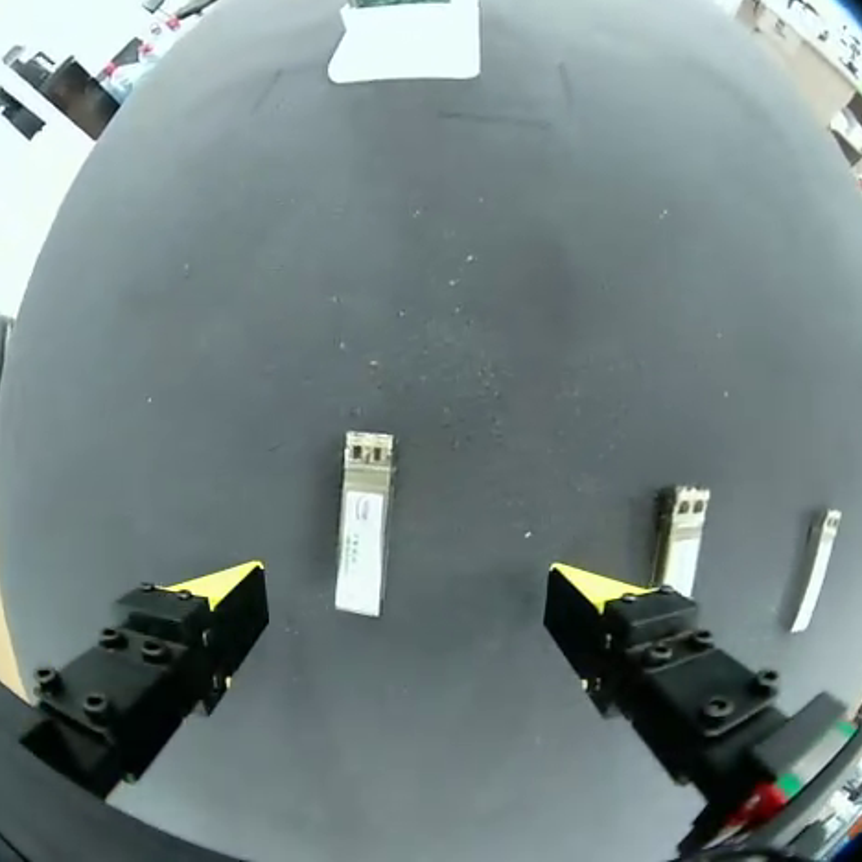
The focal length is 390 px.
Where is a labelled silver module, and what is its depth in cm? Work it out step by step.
Position in the image: (369, 457)
Edge pixels: (339, 522), (385, 525)
Apparent size = sqrt((385 - 339)**2 + (525 - 522)**2) = 46 px
Physical size ~ 1.4 cm
Distance = focal length * physical size / apparent size = 390 * 1.4 / 46 = 11.9 cm
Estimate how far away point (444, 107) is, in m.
0.133
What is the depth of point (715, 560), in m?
0.100
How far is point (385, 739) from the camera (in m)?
0.108
